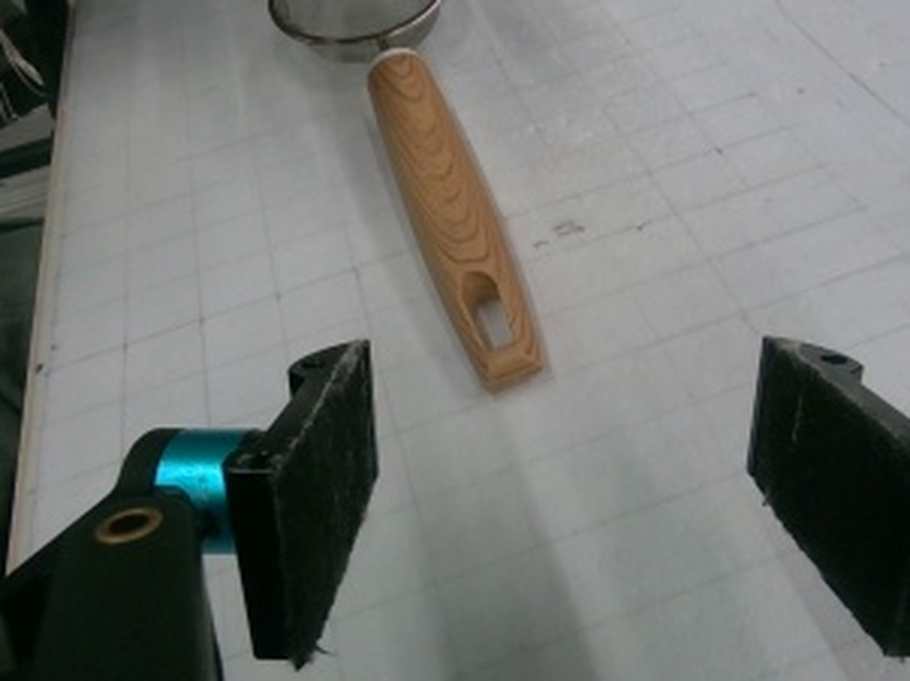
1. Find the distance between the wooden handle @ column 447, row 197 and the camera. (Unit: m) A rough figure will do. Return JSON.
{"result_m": 0.18}
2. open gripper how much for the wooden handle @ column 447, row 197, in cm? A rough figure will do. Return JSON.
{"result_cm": 2}
